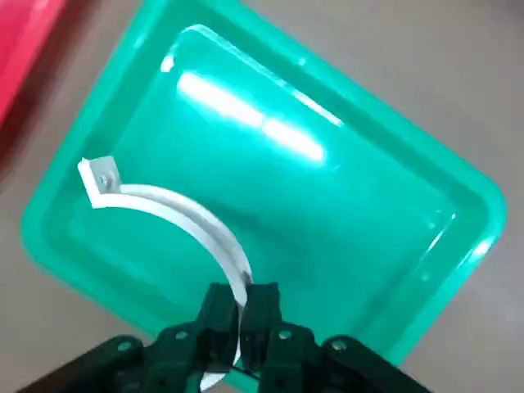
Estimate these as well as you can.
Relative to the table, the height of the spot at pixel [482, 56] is 0 mm.
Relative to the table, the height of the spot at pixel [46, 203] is 25 mm.
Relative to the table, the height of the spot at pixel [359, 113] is 17 mm.
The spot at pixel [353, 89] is 22 mm above the table.
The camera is 272 mm above the table.
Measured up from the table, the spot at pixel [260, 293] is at 148 mm.
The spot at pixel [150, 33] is 19 mm above the table.
